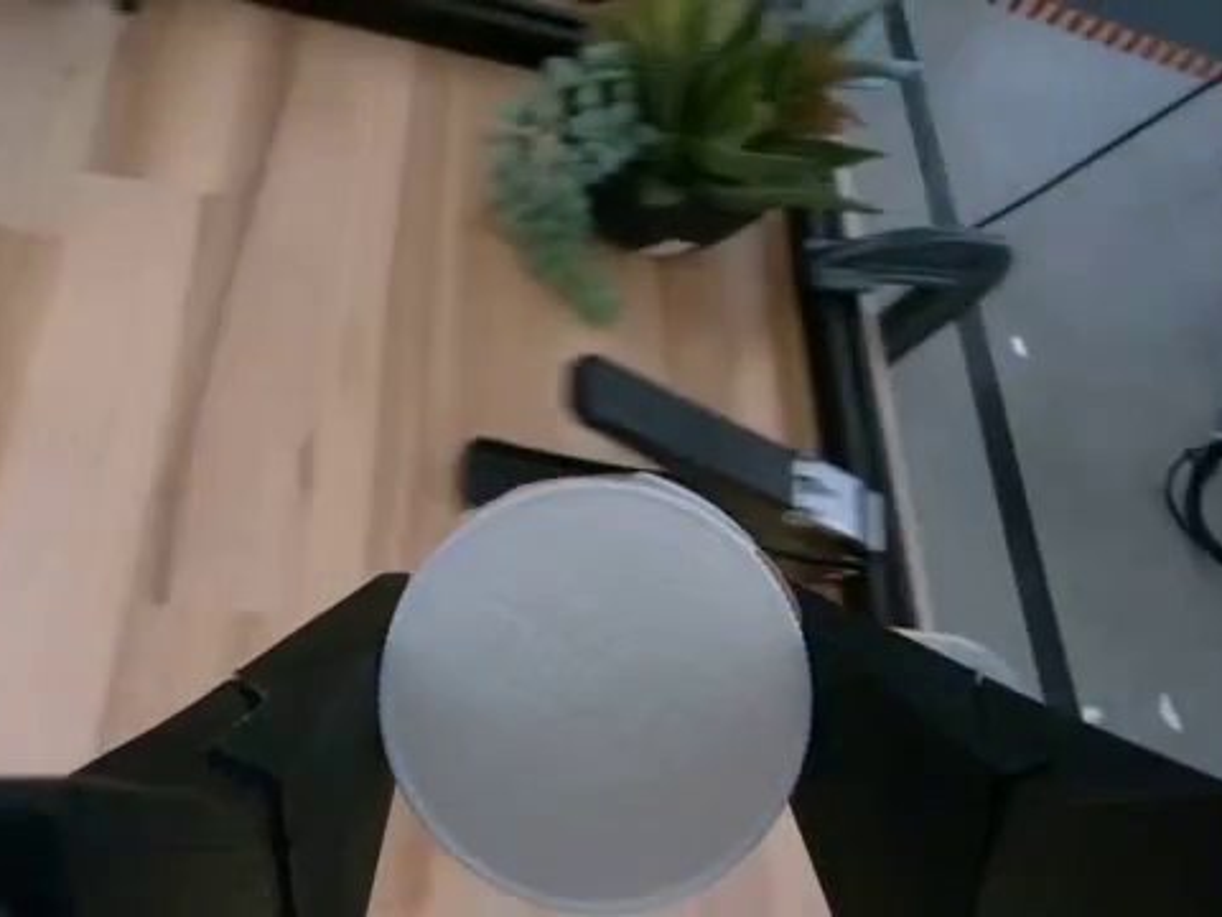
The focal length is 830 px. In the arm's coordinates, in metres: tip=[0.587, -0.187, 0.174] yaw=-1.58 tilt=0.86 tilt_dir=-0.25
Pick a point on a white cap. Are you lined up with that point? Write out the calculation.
White cap: at (591, 612)
Where the gripper would land if lowered vertically: (596, 604)
Offset right in the image ≈ -0.009 m
Offset up in the image ≈ -0.008 m
Image right, in the arm's axes = (cos(yaw), sin(yaw)) = (cos(-1.58), sin(-1.58)) = (-0.009, -1.000)
Image up, in the arm's axes = (-sin(yaw), cos(yaw)) = (1.000, -0.009)
Move = offset right * image right + offset up * image up = -0.009 * (-0.009, -1.000) + (-0.008) * (1.000, -0.009) = (-0.008, 0.009) m
Goal = tip + move = (0.587, -0.187) + (-0.008, 0.009) = (0.579, -0.178) m
Distance to move = sqrt((-0.008)^2 + 0.009^2) = 0.012 m
Lined up (within 0.02 m)? 0.012 < 0.02, so yes
